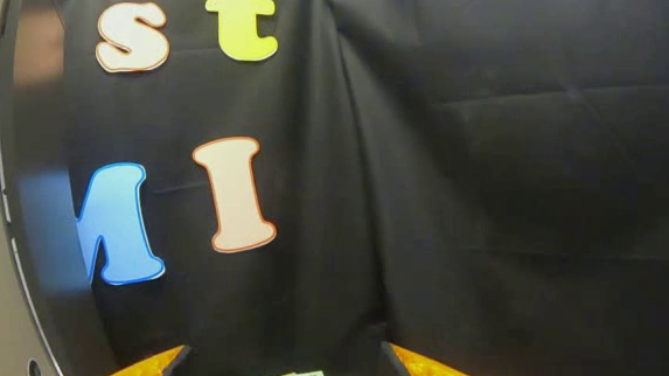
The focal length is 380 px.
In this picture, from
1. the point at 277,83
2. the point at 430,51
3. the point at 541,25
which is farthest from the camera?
the point at 277,83

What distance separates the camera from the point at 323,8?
101.9cm

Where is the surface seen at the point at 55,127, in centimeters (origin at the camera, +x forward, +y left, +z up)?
(43.9, 41.7, 10.9)

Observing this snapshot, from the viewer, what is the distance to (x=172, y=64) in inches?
32.41

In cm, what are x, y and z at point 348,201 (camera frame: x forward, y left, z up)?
(94.5, -3.7, -3.9)

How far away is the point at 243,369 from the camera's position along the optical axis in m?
0.874

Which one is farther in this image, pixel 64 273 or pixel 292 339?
pixel 292 339

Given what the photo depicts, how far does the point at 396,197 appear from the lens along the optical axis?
2.818ft

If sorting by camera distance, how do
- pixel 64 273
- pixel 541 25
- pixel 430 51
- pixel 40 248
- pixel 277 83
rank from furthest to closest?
1. pixel 277 83
2. pixel 430 51
3. pixel 541 25
4. pixel 64 273
5. pixel 40 248

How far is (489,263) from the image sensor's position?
0.728 metres

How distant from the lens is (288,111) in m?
0.987

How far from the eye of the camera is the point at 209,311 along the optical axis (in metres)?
0.840

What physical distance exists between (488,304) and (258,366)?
0.631 meters

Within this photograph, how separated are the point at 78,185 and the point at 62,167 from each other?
25.1cm

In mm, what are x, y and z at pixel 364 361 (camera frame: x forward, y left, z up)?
(947, -100, -554)

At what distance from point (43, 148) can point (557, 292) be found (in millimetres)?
915

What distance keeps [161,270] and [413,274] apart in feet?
1.935

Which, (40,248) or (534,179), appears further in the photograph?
(534,179)

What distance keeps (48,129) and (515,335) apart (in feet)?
3.131

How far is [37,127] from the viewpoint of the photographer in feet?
1.130

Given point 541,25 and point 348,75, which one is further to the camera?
point 348,75

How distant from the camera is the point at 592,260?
1.902 ft

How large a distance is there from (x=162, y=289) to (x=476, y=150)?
79.7 centimetres
